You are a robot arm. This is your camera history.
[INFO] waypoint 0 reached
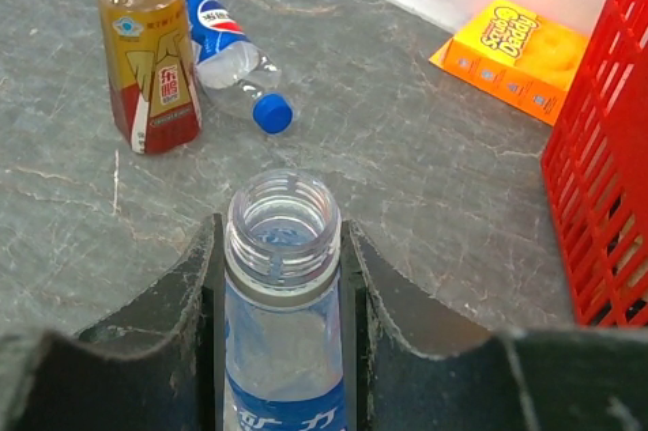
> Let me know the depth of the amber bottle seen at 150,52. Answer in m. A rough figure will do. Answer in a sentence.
The estimated depth of the amber bottle seen at 150,52 from the camera is 0.37 meters.
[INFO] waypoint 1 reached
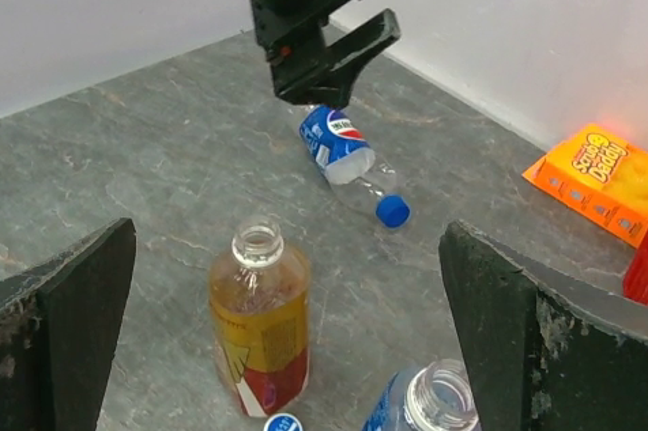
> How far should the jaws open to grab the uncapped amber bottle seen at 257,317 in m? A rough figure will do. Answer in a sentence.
Edge to edge, the uncapped amber bottle seen at 257,317 spans 0.06 meters.
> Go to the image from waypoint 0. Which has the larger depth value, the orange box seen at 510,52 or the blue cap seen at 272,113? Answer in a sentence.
Ranking the orange box seen at 510,52 and the blue cap seen at 272,113 by depth, the farther comes out as the orange box.
